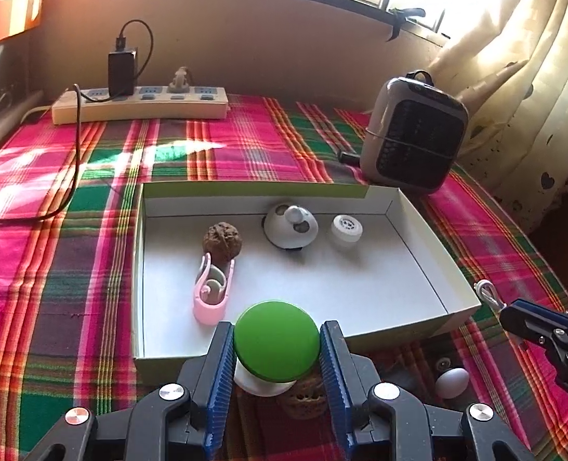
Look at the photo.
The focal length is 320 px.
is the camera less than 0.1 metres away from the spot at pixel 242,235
nope
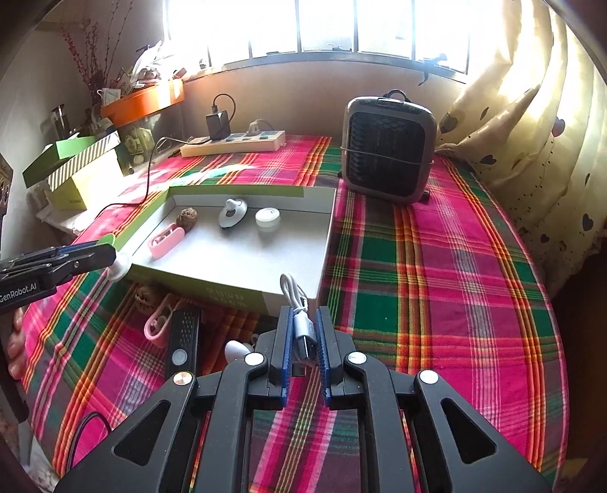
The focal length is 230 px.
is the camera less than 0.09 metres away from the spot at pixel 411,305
nope
